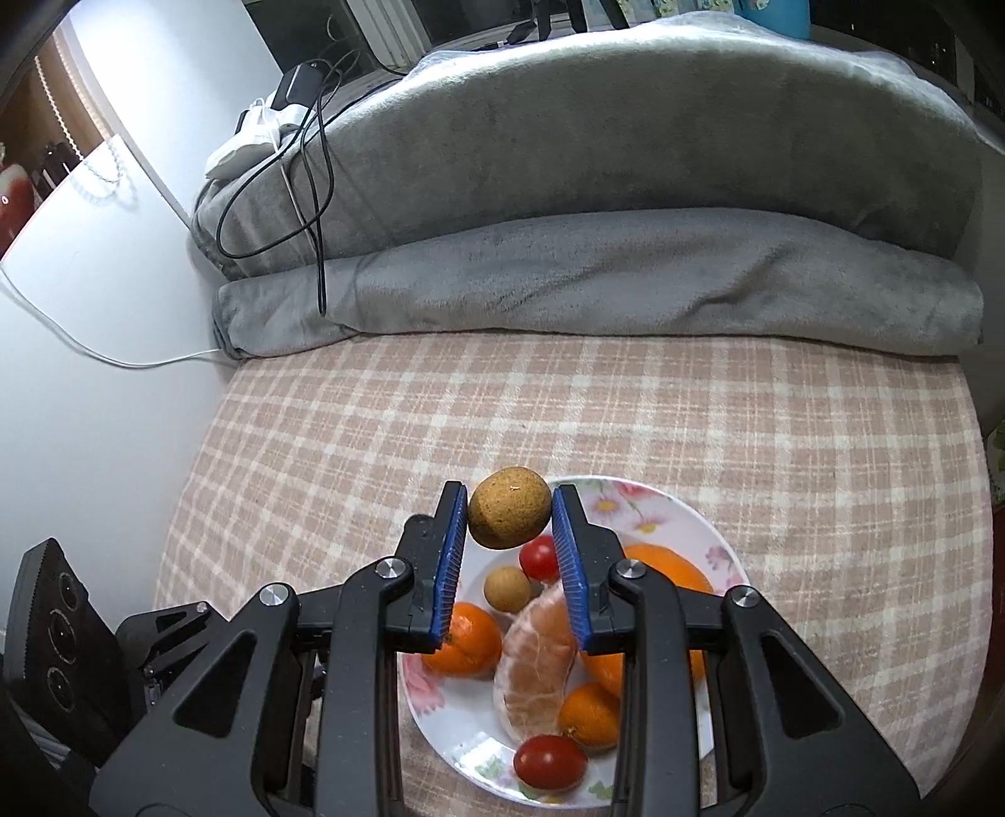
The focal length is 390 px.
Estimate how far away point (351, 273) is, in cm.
33.0
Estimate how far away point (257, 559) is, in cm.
26.7
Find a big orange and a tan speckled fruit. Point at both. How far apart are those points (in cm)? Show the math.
Big orange: at (472, 645), depth ≈ 15.0 cm
Tan speckled fruit: at (510, 506), depth ≈ 11.8 cm
Difference across the image ≈ 8.0 cm
Depth difference = 15.0 - 11.8 = 3.2 cm
Distance = sqrt(difference across the image^2 + depth difference^2) = sqrt(8.0^2 + 3.2^2) = 8.6 cm
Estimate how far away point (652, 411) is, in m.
0.239
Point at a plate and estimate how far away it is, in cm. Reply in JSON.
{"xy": [451, 710], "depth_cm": 15.0}
